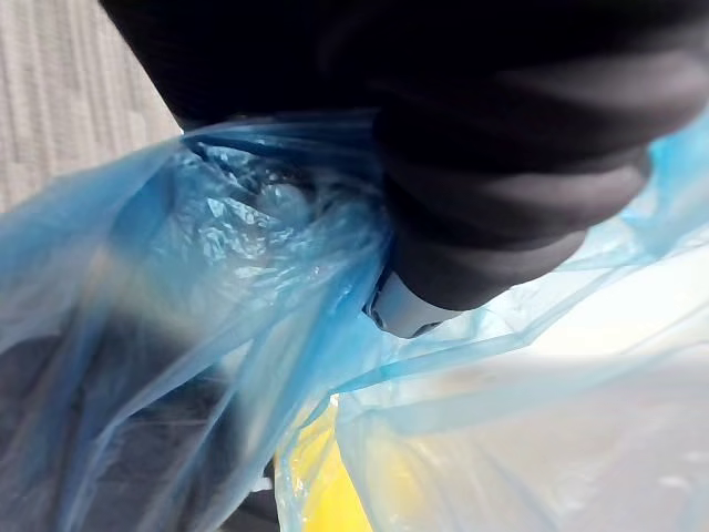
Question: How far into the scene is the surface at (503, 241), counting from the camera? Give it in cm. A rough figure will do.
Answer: 8 cm

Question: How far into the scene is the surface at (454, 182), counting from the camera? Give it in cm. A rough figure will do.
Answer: 7 cm

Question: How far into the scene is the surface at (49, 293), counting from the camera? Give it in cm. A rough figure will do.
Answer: 15 cm

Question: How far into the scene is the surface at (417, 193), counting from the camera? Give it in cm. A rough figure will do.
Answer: 8 cm

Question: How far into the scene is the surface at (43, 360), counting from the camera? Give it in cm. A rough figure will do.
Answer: 15 cm

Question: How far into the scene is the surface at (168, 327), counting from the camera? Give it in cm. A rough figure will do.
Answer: 14 cm

